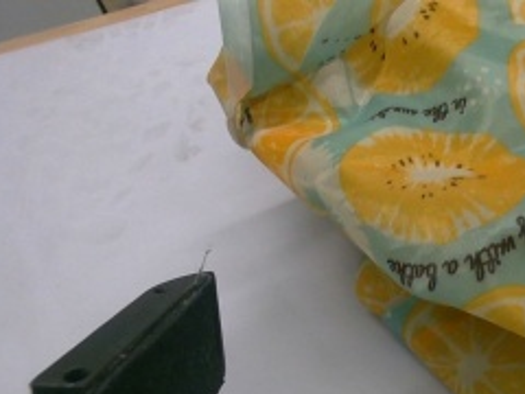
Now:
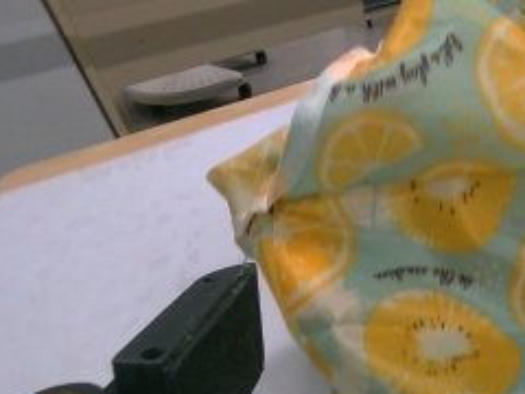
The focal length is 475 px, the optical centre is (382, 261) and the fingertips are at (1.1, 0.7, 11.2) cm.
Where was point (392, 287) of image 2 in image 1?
[372, 128]
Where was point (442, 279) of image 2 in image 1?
[436, 116]
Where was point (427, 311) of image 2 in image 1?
[417, 148]
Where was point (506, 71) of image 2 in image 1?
out of view
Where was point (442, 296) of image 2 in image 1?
[436, 134]
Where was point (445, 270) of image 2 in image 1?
[436, 107]
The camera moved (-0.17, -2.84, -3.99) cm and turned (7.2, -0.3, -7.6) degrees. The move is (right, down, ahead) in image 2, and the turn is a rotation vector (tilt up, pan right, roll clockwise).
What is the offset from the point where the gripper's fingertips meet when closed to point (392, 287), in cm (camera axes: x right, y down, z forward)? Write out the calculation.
Same point in image 1: (372, 128)
Lens distortion: small
Without the rotation = (372, 128) rotated by (-7.2, 0.3, 7.6) degrees = (388, 190)
Parallax in y = 190 - 287 = -97 px
Pixels from centre = 190 - 261 = -71 px
Depth = (focal length * move down - pixels from centre * move ahead) / parallax = (475 * (-2.84) - (-71) * (-3.99)) / (-97) = (-1349 - 283.29) / (-97) = -1632.29 / (-97) = 16.8 cm
Right of the camera = (x - centre x) * depth / focal length = (392 - 382) * 16.8 / 475 = 0.4 cm
Down from the camera = (y - centre y) * depth / focal length = (287 - 261) * 16.8 / 475 = 0.9 cm
Offset = (right, down, depth) - fingertips = (0.4, 0.9, 16.8) - (1.1, 0.7, 11.2) = (-0.7, 0.2, 5.6) cm
Would the fingertips close on that exact spot? no
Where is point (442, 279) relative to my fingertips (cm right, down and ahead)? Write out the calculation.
Same point in image 1: (436, 116)
Lens distortion: small
Without the rotation = (436, 116) rotated by (-7.2, 0.3, 7.6) degrees = (451, 187)
Parallax in y = 187 - 279 = -92 px
Pixels from centre = 187 - 261 = -74 px
Depth = (focal length * move down - pixels from centre * move ahead) / parallax = (475 * (-2.84) - (-74) * (-3.99)) / (-92) = (-1349 - 295.26) / (-92) = -1644.26 / (-92) = 17.9 cm
Right of the camera = (x - centre x) * depth / focal length = (442 - 382) * 17.9 / 475 = 2.3 cm
Down from the camera = (y - centre y) * depth / focal length = (279 - 261) * 17.9 / 475 = 0.7 cm
Offset = (right, down, depth) - fingertips = (2.3, 0.7, 17.9) - (1.1, 0.7, 11.2) = (1.2, 0.0, 6.7) cm
Would the fingertips close on that exact spot? no
